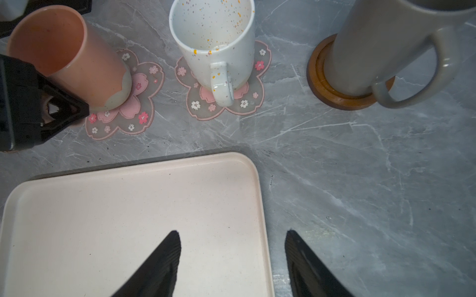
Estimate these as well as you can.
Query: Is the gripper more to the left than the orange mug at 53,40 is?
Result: nope
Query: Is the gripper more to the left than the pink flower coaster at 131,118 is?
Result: nope
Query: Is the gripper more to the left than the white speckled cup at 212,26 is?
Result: nope
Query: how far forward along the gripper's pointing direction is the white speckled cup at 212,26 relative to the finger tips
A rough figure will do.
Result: 21 cm more.
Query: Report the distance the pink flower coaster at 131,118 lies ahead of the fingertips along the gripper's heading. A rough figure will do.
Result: 20 cm.
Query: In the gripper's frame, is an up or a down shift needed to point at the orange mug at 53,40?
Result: Go up.
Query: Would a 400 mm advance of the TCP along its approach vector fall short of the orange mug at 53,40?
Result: nope
